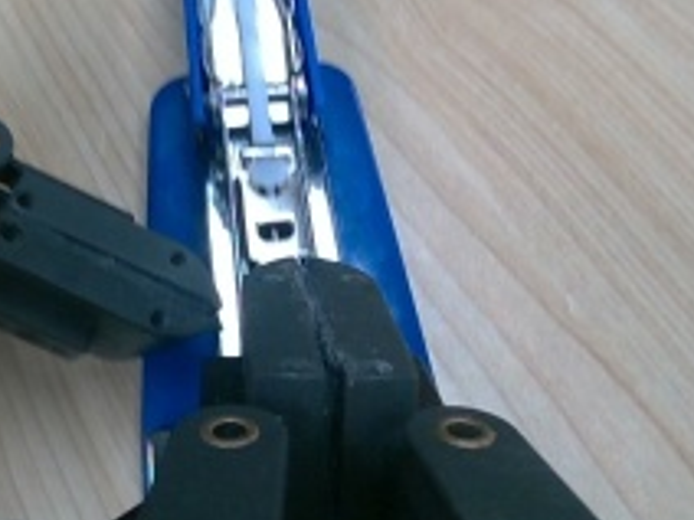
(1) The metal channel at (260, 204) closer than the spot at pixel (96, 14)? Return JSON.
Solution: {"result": true}
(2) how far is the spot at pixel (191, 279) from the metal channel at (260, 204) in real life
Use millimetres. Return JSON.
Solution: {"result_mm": 18}
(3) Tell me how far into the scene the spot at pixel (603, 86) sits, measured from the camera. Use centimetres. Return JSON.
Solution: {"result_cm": 18.7}
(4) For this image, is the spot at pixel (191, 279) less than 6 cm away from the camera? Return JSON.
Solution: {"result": false}
